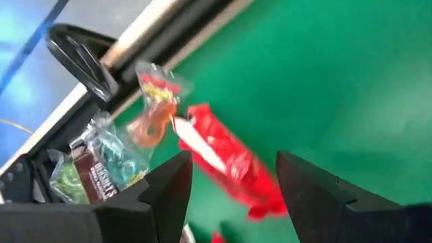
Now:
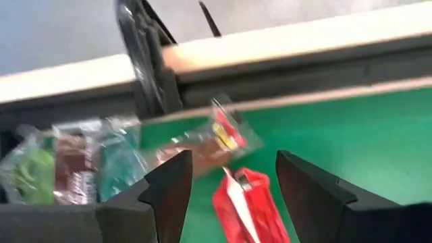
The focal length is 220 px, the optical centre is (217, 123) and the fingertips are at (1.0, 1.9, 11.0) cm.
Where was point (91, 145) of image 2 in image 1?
[91, 145]
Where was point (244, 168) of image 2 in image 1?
[189, 107]
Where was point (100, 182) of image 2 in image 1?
[106, 166]
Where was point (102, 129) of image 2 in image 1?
[92, 131]
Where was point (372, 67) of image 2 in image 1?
out of view
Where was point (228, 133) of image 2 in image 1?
[160, 87]
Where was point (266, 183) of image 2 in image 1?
[208, 109]
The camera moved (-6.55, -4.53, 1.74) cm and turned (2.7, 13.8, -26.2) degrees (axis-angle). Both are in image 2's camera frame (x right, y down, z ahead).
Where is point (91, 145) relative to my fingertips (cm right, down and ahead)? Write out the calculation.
Match in image 1: (91, 145)
Lens distortion: small
Corrected for the turn = (91, 145) rotated by (-2.7, -13.8, 26.2) degrees = (11, 78)
Parallax in x = 11 − 91 = -80 px
Pixels from centre = 11 − 217 = -206 px
Depth = (focal length × move right − pixels from centre × move ahead) ÷ parallax = (220 × (-6.55) − (-206) × 1.74) ÷ (-80) = (-1441 − (-358.44)) ÷ (-80) = -1082.56 ÷ (-80) = 13.5 cm
Right of the camera = (x − centre x) × depth ÷ focal length = (91 − 217) × 13.5 ÷ 220 = -7.7 cm
Down from the camera = (y − centre y) × depth ÷ focal length = (145 − 123) × 13.5 ÷ 220 = 1.4 cm
Offset = (right, down, depth) − fingertips = (-7.7, 1.4, 13.5) − (1.0, 1.9, 11.0) = (-8.7, -0.5, 2.5) cm
Is that point where the fingertips would close? no
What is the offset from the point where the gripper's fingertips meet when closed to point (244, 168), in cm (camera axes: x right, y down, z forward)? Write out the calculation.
Match in image 1: (189, 107)
Lens distortion: small
Corrected for the turn = (189, 107) rotated by (-2.7, -13.8, 26.2) degrees = (143, 93)
Parallax in x = 143 − 244 = -101 px
Pixels from centre = 143 − 217 = -74 px
Depth = (focal length × move right − pixels from centre × move ahead) ÷ parallax = (220 × (-6.55) − (-74) × 1.74) ÷ (-101) = (-1441 − (-128.76)) ÷ (-101) = -1312.24 ÷ (-101) = 13.0 cm
Right of the camera = (x − centre x) × depth ÷ focal length = (244 − 217) × 13.0 ÷ 220 = 1.6 cm
Down from the camera = (y − centre y) × depth ÷ focal length = (168 − 123) × 13.0 ÷ 220 = 2.7 cm
Offset = (right, down, depth) − fingertips = (1.6, 2.7, 13.0) − (1.0, 1.9, 11.0) = (0.6, 0.8, 2.0) cm
Is that point where the fingertips would close? no
